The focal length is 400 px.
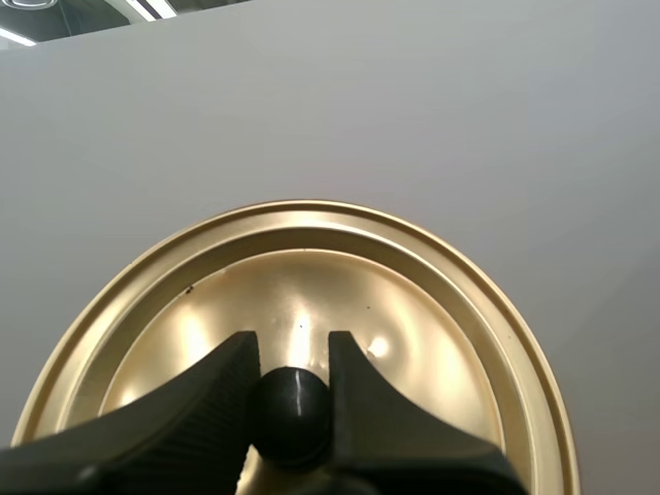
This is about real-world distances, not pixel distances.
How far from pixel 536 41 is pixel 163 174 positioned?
0.43 meters

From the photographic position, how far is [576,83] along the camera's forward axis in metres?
0.45

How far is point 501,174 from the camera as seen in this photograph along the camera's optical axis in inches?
18.18

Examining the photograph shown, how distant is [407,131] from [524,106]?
137 mm

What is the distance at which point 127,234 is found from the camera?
44.1 centimetres

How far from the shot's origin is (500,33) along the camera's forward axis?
43.3 cm

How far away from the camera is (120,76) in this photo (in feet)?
1.33

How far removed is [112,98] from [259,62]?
0.510 feet

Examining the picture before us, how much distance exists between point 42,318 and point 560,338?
628mm

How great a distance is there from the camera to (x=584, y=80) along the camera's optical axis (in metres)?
0.45

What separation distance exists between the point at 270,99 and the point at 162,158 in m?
0.13

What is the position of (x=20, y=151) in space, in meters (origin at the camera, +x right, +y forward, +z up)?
(-0.330, 0.413, 0.099)

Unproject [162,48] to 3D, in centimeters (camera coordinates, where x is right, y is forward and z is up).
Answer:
(-17.8, 40.4, 20.1)

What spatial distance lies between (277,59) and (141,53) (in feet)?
0.45

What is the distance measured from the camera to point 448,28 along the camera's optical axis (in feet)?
1.40

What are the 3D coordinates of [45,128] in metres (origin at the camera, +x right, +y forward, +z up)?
(-0.301, 0.410, 0.122)

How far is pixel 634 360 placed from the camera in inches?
21.24

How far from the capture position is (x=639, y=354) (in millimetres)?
538
